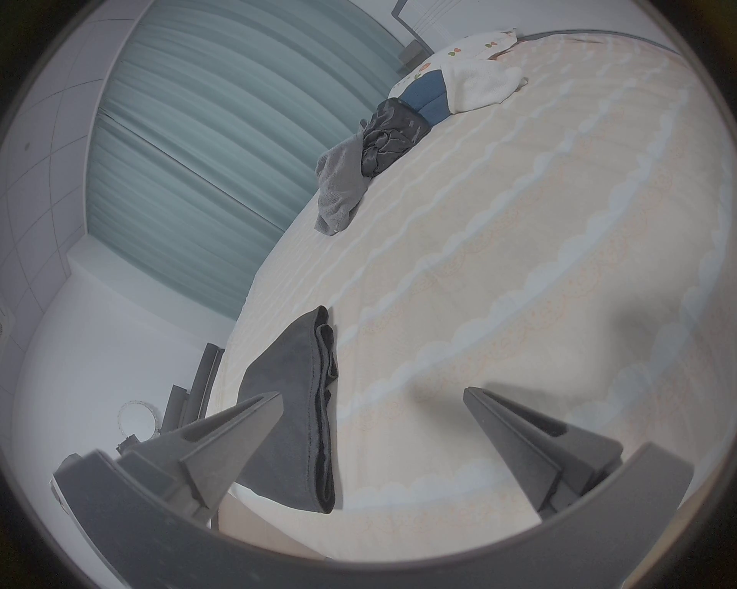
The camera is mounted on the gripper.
Determine whether the point at (263,269) is positioned at a distance of less than 2000 millimetres from the camera. True or false?
True.

From the camera, how far is the point at (267,143)? Tell me briefly.
It's 1147 millimetres away.

Find the depth of the point at (233,442). Tell me briefly.
Depth: 52 millimetres.

The point at (397,128) is how far from the point at (233,442)? Tell me briefly.
I get 495 millimetres.

